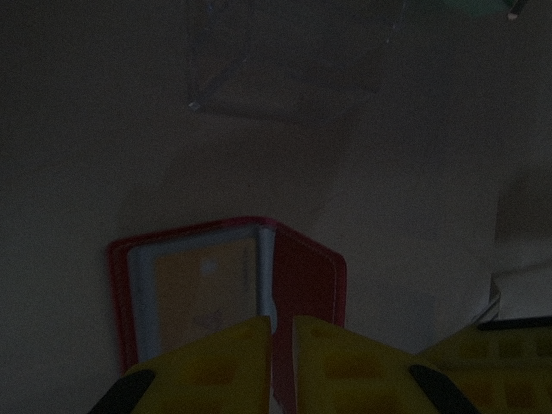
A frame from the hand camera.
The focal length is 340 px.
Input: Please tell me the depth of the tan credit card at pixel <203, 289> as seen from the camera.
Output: Looks like 18.0 cm.
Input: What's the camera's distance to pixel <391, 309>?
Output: It's about 34.3 cm away.
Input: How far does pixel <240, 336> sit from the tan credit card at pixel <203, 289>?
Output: Best guess: 10.7 cm.
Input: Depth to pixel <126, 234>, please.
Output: It's 15.7 cm away.
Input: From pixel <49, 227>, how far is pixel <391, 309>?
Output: I get 30.9 cm.
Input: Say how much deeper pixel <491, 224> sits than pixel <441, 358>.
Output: About 43.1 cm.
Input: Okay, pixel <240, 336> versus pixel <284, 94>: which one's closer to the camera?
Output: That's pixel <240, 336>.
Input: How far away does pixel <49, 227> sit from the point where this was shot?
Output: Somewhere near 13.6 cm.
